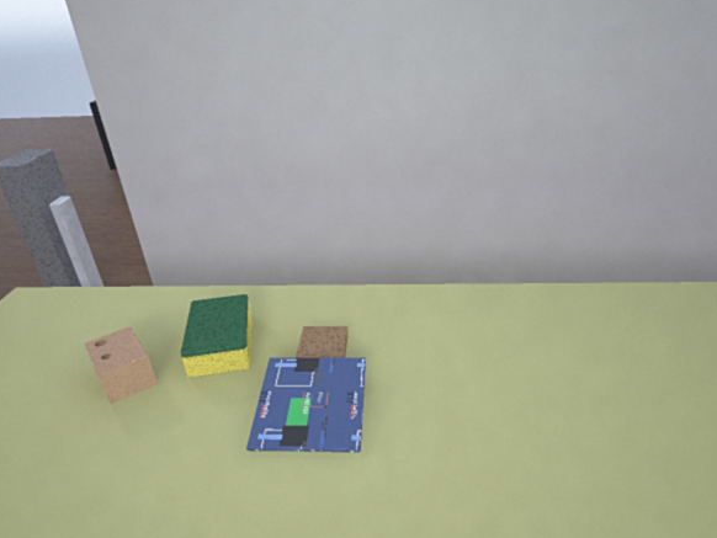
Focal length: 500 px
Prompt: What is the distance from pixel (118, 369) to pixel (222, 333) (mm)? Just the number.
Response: 98

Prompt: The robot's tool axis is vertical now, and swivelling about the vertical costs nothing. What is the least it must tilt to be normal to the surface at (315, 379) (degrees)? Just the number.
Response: 8

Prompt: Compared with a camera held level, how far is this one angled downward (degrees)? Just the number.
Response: 30

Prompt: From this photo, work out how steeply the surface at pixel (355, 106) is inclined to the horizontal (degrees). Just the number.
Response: 90

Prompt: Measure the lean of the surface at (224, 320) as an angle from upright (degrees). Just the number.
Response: 90

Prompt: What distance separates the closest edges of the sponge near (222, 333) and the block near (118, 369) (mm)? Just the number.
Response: 28

